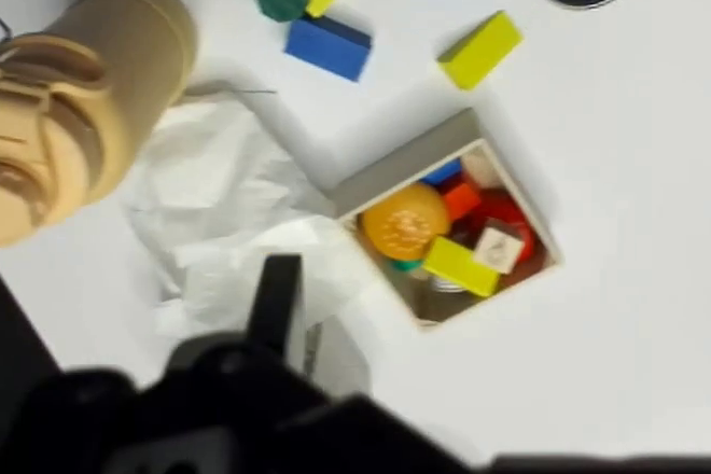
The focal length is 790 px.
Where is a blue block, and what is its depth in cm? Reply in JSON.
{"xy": [328, 42], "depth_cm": 57.6}
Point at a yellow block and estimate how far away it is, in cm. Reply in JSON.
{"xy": [475, 55], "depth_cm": 59.6}
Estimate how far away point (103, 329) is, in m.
0.731
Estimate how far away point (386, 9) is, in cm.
59.8
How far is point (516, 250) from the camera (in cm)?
60.5
